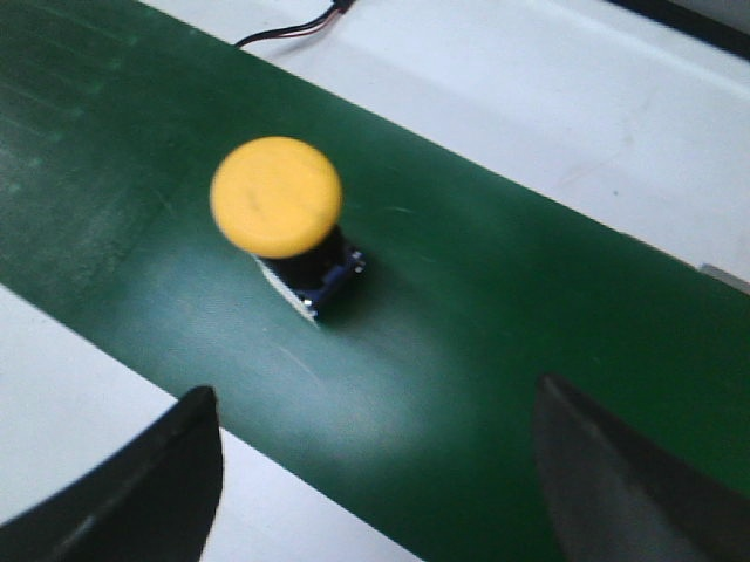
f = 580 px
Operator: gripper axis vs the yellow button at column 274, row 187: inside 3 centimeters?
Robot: nope
